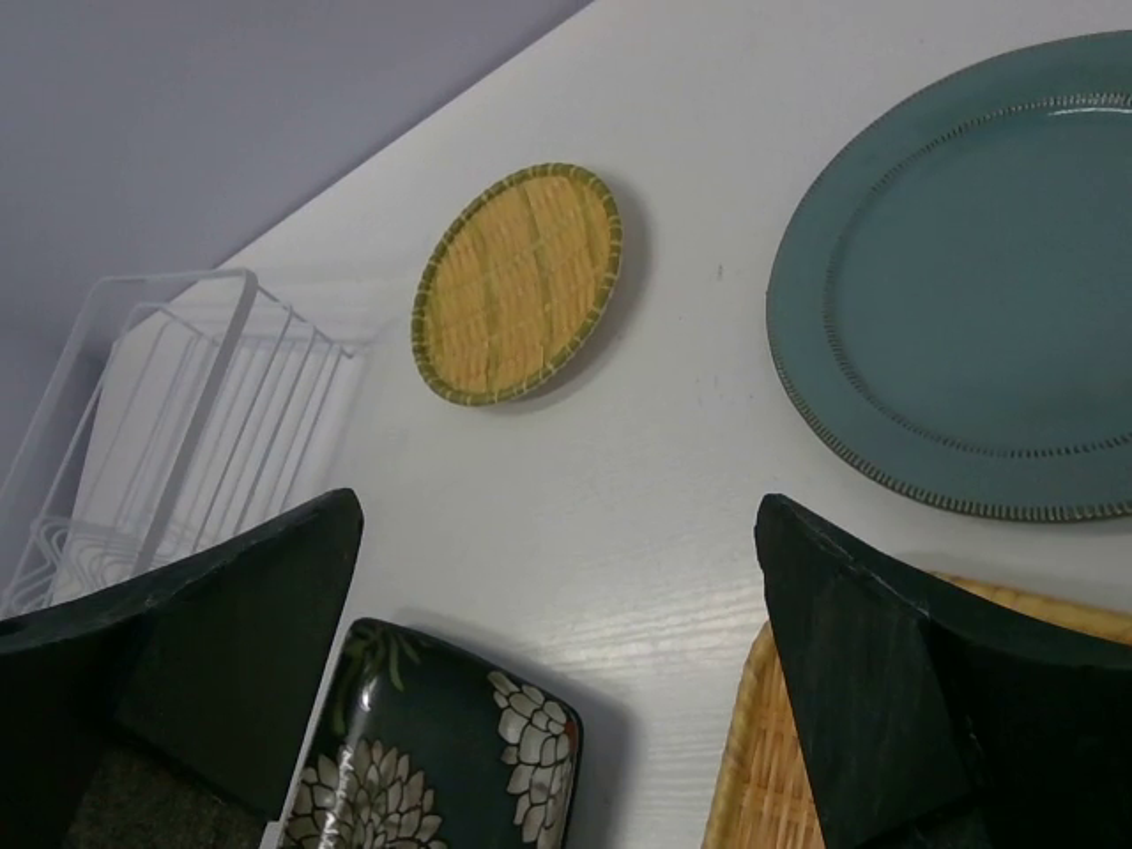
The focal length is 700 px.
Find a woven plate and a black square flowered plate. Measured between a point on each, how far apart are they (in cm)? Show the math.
Woven plate: at (520, 275), depth ~ 47.6 cm
Black square flowered plate: at (437, 752), depth ~ 38.9 cm
Difference in the image plane ~ 28.9 cm
Depth difference = 47.6 - 38.9 = 8.7 cm
Straight-line distance = sqrt(difference in the image plane**2 + depth difference**2) = sqrt(28.9**2 + 8.7**2) = 30.2 cm
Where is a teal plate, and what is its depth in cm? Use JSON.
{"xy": [948, 299], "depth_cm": 31.1}
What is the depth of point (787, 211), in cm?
38.2
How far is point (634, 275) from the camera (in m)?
0.430
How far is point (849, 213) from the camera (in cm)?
34.4
